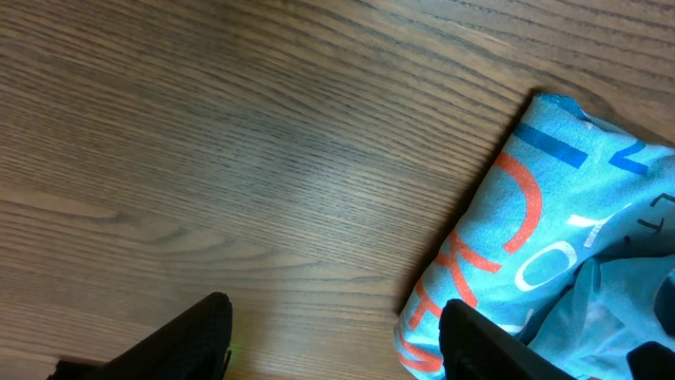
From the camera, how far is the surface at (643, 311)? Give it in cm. Estimated at 17.2 centimeters.
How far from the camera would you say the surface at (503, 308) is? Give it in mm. It's roughly 210 millimeters from the lens.
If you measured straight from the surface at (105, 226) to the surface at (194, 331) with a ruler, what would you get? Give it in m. It comes to 0.194 meters.
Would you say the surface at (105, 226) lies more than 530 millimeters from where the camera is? No.
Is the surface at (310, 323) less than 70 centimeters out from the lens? Yes.
